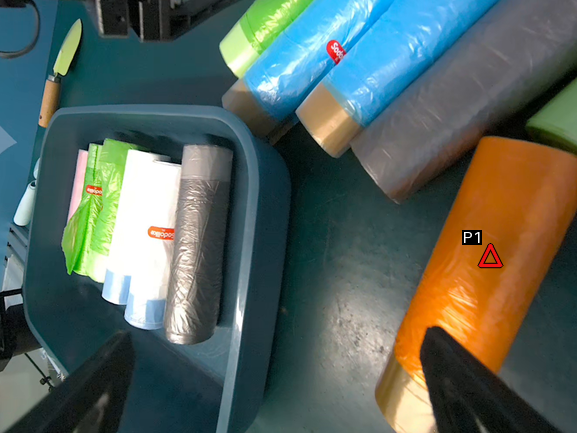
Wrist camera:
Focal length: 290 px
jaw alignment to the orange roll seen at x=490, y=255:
0.099m right, then 0.001m up
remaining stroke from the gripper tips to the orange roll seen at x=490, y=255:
0.047m
